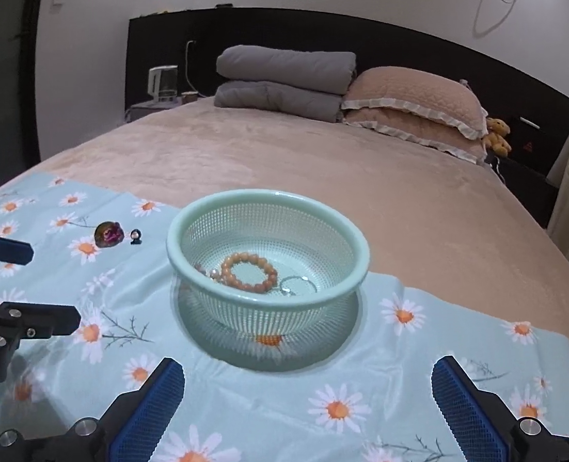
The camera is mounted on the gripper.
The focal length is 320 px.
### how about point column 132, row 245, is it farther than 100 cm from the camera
no

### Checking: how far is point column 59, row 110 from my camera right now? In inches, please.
60.6

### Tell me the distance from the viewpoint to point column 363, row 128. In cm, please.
136.1

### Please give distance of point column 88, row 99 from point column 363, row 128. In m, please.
1.801

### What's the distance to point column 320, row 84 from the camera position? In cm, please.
131.1

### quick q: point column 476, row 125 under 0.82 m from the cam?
no

